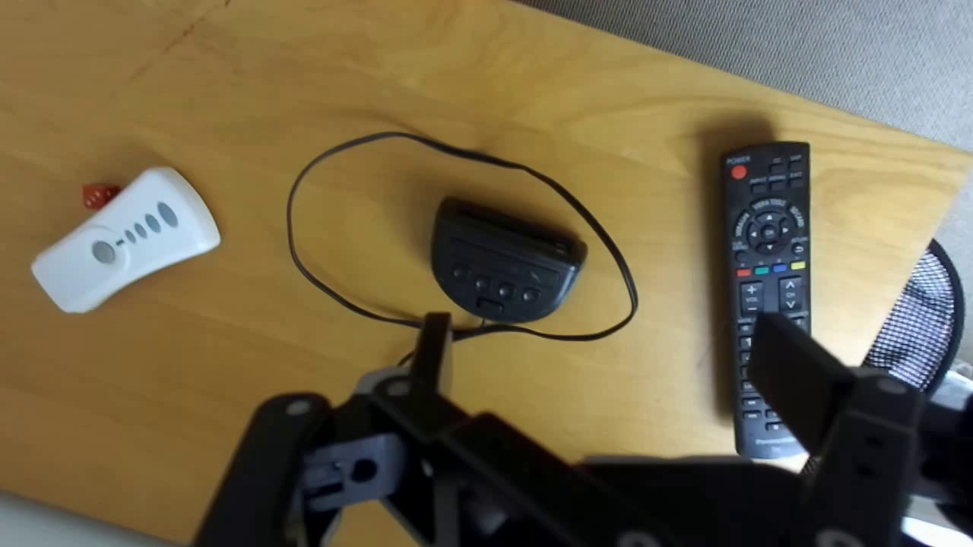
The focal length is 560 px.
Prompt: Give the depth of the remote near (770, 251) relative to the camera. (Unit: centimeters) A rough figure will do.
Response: 34 cm

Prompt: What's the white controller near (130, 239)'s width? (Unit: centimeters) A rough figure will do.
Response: 5 cm

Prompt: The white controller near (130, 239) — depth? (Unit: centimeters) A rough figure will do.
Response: 37 cm

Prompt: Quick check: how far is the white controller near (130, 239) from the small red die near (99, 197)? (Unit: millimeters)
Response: 40 mm

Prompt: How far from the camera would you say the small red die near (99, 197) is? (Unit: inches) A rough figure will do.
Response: 15 in

